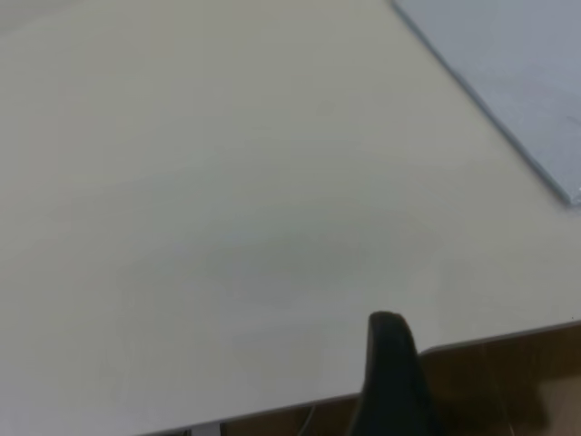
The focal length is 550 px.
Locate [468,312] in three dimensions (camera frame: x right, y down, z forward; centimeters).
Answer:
(14.5, 7.4, 47.0)

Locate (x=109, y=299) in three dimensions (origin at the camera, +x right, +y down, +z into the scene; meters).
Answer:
(-0.164, 0.066, 0.491)

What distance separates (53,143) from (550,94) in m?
0.501

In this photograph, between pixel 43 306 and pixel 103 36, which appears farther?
pixel 103 36

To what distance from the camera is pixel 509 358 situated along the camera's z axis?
120.0 centimetres

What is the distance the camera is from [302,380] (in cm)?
45.1

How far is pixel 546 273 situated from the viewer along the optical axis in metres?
0.482

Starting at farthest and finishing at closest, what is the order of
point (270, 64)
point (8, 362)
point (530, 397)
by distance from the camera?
point (530, 397) > point (270, 64) > point (8, 362)

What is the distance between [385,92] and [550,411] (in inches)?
35.12

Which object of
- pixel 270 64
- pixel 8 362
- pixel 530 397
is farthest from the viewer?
pixel 530 397

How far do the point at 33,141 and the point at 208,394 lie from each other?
319mm

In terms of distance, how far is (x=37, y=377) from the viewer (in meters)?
0.464

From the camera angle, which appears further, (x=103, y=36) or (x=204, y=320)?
(x=103, y=36)

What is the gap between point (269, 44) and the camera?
609 mm

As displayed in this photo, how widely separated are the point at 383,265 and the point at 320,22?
0.966ft

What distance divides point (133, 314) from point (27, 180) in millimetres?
184

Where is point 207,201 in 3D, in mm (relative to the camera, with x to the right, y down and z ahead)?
(-85, -22, 529)

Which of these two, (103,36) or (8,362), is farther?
(103,36)

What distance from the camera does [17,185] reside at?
546 millimetres

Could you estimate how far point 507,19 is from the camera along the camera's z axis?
1.990 feet

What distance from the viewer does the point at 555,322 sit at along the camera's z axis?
0.463 meters

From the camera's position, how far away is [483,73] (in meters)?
0.577

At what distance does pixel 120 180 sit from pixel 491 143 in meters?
0.362
